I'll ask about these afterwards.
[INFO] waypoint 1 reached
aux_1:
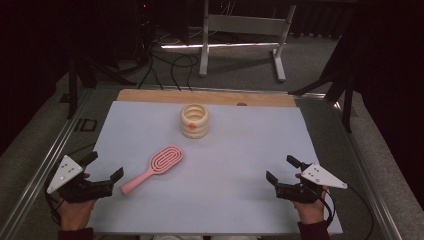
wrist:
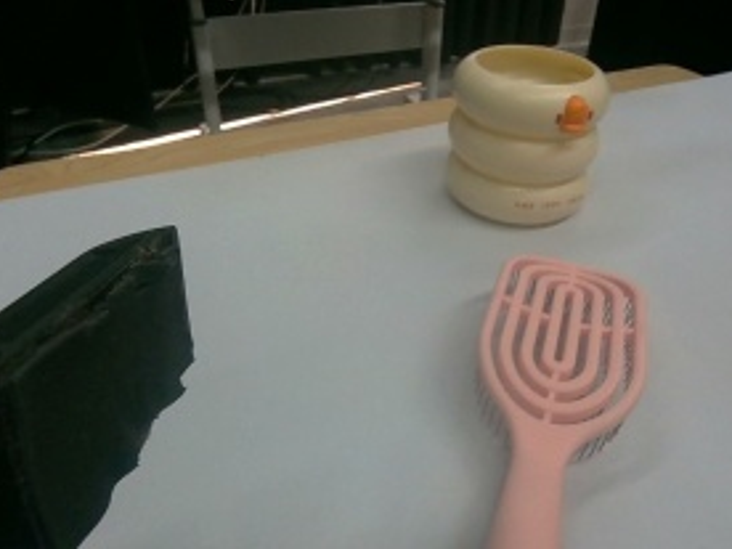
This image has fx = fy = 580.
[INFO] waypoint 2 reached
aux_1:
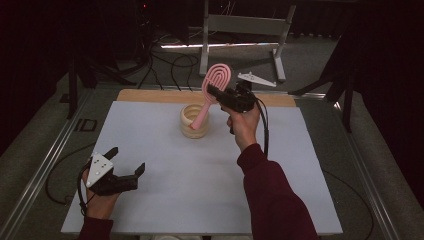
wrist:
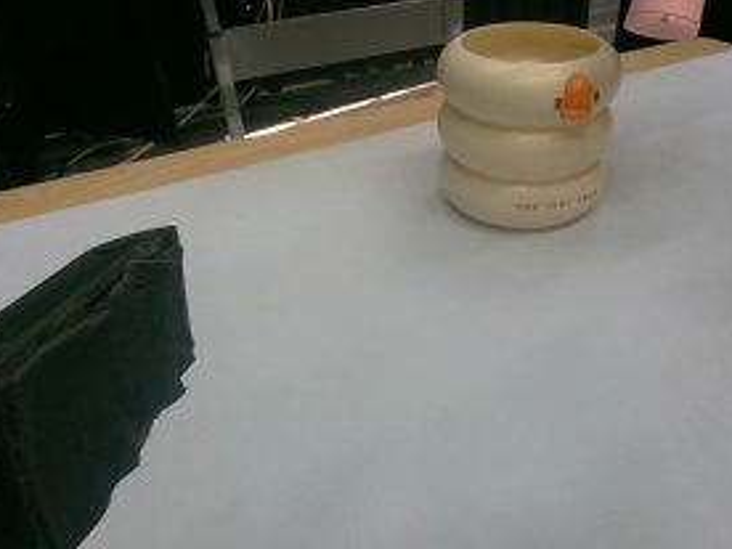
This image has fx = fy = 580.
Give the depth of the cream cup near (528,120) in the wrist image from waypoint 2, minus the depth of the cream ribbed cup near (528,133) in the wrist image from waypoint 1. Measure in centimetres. -5.5 cm
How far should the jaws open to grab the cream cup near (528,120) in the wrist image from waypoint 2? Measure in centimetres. 9.6 cm
